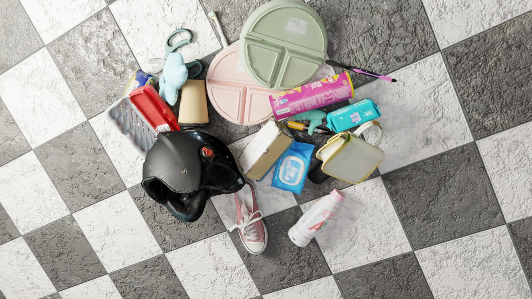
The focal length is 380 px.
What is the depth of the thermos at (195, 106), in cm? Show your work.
Edges: (189, 79), (194, 127)
Real size parallel to the image plane ≈ 13.6 cm
Size in the image = √((194 − 189)² + (127 − 79)²) = 48 px
Depth = focal length × real size ÷ size in the image = 380 × 13.6 ÷ 48 = 107.7 cm
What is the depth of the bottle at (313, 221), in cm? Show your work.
Edges: (341, 191), (292, 242)
Real size parallel to the image plane ≈ 20.2 cm
Size in the image = √((341 − 292)² + (242 − 191)²) = 71 px
Depth = focal length × real size ÷ size in the image = 380 × 20.2 ÷ 71 = 108.1 cm
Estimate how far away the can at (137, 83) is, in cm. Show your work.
Edges: (123, 95), (155, 79)
Real size parallel to the image plane ≈ 10.4 cm
Size in the image = √((155 − 123)² + (95 − 79)²) = 36 px
Depth = focal length × real size ÷ size in the image = 380 × 10.4 ÷ 36 = 109.8 cm
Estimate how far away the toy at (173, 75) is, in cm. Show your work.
Edges: (181, 54), (165, 101)
Real size parallel to the image plane ≈ 13.4 cm
Size in the image = √((181 − 165)² + (101 − 54)²) = 50 px
Depth = focal length × real size ÷ size in the image = 380 × 13.4 ÷ 50 = 101.8 cm
